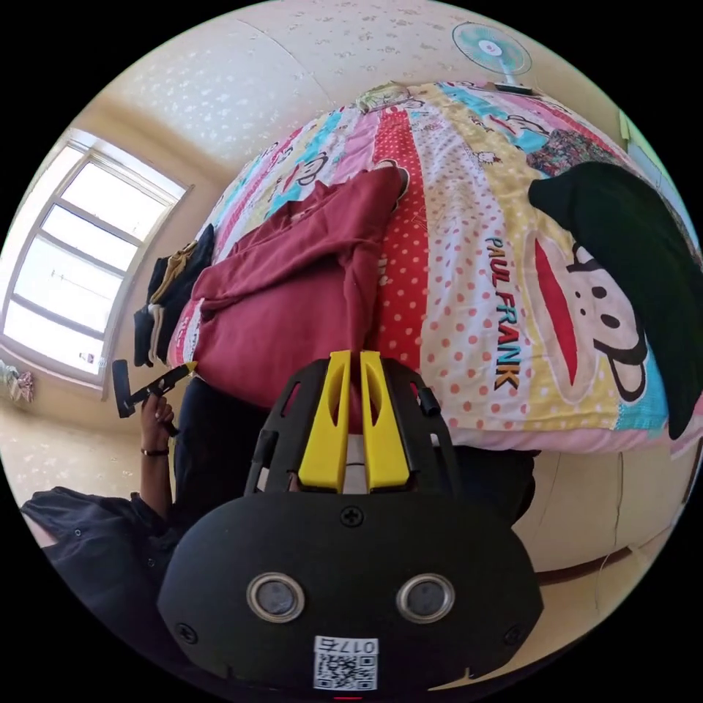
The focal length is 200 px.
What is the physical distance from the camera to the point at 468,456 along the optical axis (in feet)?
0.656

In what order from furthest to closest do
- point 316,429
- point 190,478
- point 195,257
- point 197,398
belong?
1. point 195,257
2. point 197,398
3. point 190,478
4. point 316,429

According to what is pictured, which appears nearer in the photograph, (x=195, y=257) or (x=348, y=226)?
(x=348, y=226)

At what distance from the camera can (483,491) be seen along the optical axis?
0.556 ft

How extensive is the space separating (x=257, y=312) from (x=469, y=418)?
359 mm

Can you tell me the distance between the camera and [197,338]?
0.491 metres

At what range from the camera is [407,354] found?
22.0 cm

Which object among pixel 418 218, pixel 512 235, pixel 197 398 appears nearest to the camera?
pixel 512 235

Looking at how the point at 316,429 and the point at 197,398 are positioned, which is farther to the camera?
the point at 197,398

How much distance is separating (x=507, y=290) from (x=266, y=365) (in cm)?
34.1

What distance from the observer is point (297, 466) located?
2.45 inches

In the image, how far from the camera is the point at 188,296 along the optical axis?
27.65 inches

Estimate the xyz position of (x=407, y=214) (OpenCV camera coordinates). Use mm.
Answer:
(88, -227, 273)

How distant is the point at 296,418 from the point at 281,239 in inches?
16.39

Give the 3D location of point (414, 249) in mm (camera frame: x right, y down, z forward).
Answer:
(85, -148, 250)

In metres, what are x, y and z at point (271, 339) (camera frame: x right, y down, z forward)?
(-0.125, -0.028, 0.302)

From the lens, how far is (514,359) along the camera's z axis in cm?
16.5

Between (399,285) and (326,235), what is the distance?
167mm

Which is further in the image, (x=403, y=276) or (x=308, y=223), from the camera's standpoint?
(x=308, y=223)

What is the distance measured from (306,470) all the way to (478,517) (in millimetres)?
55

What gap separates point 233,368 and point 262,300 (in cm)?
13.7

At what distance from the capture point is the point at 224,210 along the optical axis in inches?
35.48

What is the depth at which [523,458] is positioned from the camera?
0.163 metres
